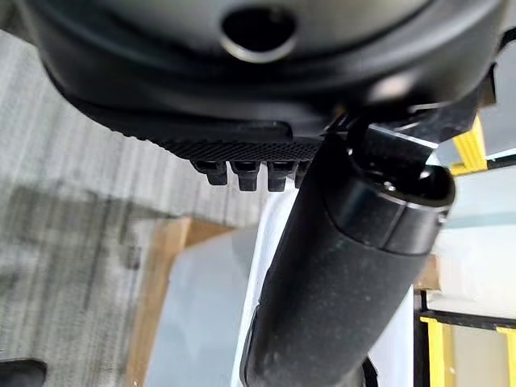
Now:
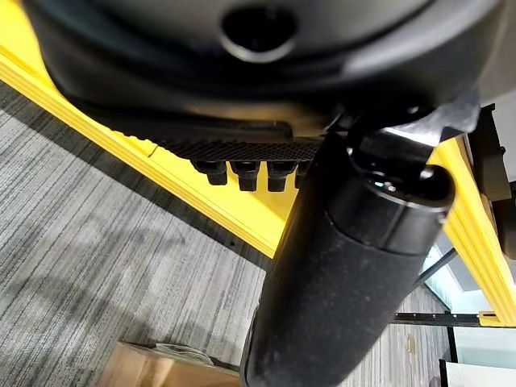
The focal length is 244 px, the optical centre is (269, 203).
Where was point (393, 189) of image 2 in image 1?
on the gripper
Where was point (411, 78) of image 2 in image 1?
on the gripper
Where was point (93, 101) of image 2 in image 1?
on the gripper
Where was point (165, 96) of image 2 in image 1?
on the gripper
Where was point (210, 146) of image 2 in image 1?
on the gripper
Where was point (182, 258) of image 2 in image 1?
hidden
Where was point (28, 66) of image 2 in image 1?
out of view
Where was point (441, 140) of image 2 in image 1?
on the gripper
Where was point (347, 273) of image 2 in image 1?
on the gripper
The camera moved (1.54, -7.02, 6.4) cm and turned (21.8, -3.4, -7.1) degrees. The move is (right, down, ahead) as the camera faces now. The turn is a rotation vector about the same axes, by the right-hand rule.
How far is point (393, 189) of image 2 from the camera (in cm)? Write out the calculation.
Same point in image 1: it moves with the camera, so can't triangulate
Depth by eye ≈ 6.6 cm
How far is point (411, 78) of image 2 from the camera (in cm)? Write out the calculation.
Same point in image 1: it moves with the camera, so can't triangulate
Depth by eye ≈ 4.8 cm
